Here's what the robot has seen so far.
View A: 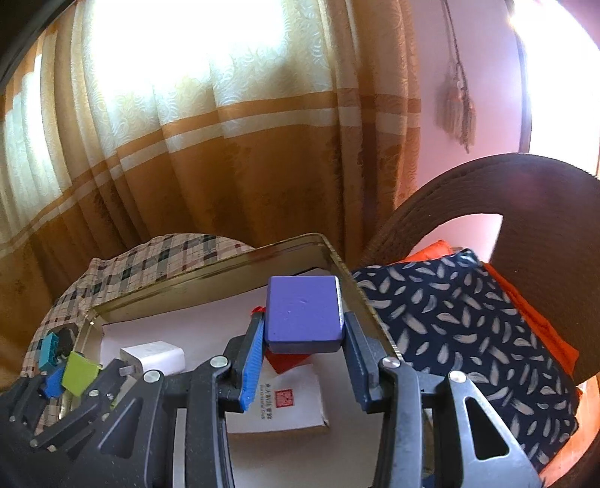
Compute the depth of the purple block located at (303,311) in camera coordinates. approx. 112 millimeters
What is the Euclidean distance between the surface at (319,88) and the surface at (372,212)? approx. 249 millimeters
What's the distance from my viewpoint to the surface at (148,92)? approx. 332 millimeters
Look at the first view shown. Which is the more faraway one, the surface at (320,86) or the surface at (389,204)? the surface at (389,204)
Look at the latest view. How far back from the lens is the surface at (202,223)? approx. 496 millimeters
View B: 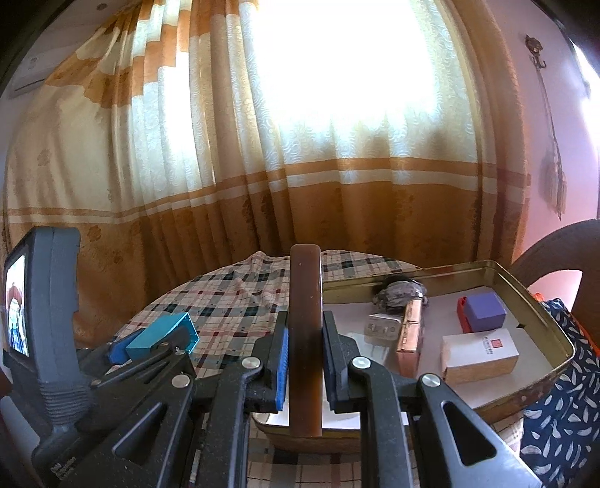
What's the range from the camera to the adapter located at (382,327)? approx. 207 millimeters
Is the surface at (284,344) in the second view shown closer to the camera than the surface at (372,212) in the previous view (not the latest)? yep
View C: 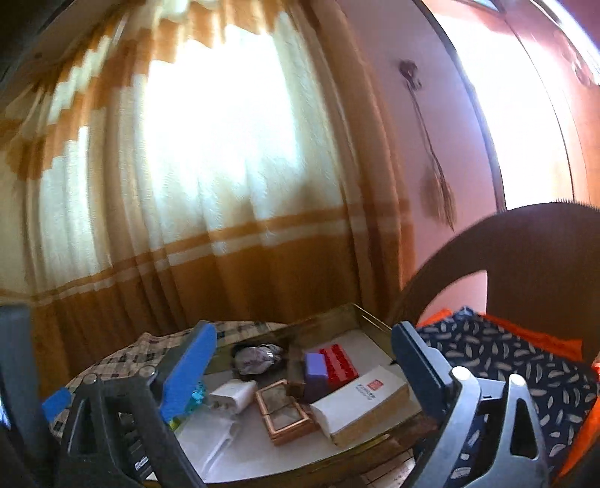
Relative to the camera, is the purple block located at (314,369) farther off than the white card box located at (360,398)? yep
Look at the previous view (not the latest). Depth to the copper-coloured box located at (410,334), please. approx. 180 millimeters
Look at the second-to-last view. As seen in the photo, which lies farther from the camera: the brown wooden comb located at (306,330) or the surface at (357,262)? the surface at (357,262)
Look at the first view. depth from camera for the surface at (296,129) approx. 415 millimeters
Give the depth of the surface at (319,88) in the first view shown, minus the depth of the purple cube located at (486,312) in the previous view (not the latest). 146 millimeters
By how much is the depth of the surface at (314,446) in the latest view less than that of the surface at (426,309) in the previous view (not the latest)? 113 millimeters
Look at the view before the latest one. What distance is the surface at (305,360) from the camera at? approx. 98 millimeters
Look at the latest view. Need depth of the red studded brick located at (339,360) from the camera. approx. 230 millimeters
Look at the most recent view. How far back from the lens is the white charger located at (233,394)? approx. 197 millimeters
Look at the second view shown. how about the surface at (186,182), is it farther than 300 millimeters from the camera yep
